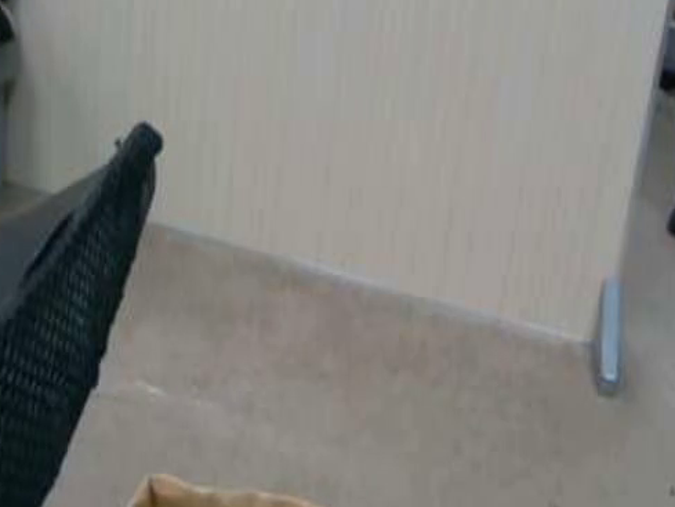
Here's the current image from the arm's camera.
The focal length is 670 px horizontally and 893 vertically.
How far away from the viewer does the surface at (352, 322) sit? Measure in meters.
Approx. 1.236 m.
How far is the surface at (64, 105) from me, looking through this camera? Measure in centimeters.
Approx. 137.6 cm.
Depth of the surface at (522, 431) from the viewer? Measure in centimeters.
Approx. 104.8 cm.
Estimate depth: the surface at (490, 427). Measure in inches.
Approx. 41.1 in.
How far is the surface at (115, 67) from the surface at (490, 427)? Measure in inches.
Approx. 33.9 in.
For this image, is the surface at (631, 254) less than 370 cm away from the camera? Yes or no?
Yes.
